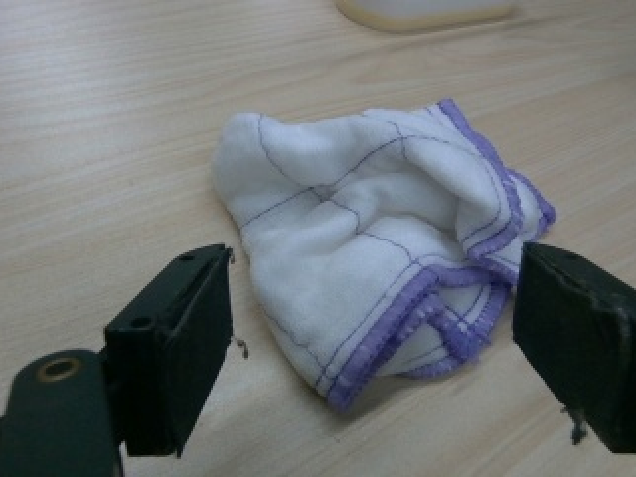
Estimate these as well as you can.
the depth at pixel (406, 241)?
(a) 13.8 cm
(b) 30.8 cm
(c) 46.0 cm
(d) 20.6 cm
a
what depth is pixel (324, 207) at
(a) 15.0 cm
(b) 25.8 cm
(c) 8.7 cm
a
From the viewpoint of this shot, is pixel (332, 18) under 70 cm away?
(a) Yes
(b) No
a
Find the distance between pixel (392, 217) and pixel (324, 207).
2.4 cm.
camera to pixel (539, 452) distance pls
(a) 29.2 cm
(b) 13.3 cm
b
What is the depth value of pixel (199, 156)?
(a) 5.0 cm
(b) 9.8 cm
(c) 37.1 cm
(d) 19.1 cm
d
